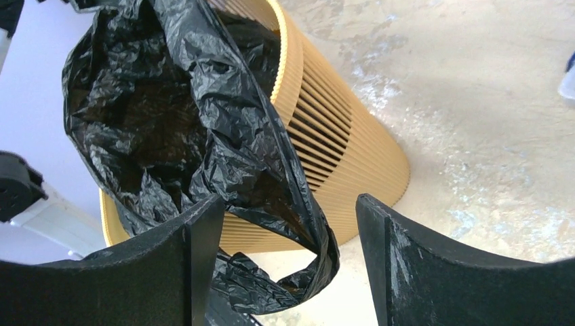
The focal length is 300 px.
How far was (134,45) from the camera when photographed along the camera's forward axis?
1.019ft

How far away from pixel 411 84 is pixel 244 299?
1.281 ft

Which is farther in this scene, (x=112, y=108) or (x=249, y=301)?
(x=112, y=108)

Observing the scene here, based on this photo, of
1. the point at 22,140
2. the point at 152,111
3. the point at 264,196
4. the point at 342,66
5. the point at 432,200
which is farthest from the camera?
the point at 22,140

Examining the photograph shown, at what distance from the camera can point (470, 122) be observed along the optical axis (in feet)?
1.226

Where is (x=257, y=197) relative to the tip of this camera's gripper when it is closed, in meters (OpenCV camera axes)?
(-0.018, -0.009, 0.014)

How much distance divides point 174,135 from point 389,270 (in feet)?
1.066

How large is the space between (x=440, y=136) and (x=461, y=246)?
35.2 centimetres

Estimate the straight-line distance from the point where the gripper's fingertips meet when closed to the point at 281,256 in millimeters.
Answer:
382

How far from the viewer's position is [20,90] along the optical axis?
0.631 metres

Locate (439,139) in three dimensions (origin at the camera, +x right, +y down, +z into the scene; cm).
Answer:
(19.7, -3.7, 39.3)

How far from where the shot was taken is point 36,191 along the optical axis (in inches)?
16.69

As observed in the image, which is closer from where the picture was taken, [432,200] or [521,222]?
[521,222]

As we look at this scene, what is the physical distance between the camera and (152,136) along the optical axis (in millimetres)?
342

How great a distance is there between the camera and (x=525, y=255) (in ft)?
1.011

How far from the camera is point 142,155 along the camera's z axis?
0.322 meters

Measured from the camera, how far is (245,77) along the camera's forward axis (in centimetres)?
16.2

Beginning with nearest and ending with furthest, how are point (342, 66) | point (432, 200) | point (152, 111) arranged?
point (152, 111) → point (432, 200) → point (342, 66)

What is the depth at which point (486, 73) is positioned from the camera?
1.233 feet

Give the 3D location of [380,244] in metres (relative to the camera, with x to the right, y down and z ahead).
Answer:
(0.033, 0.029, 0.109)

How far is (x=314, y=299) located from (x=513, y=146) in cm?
33.7

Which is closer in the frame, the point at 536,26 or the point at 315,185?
the point at 315,185

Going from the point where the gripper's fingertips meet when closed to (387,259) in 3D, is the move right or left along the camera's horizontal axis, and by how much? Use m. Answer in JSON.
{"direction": "right", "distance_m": 0.035}

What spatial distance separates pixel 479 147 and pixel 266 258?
37.4cm

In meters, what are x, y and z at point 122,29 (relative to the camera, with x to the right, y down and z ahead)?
(-0.172, -0.138, 0.293)

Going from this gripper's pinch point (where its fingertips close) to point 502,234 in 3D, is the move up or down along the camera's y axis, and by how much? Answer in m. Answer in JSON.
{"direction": "down", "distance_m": 0.049}

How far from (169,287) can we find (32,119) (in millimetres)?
812
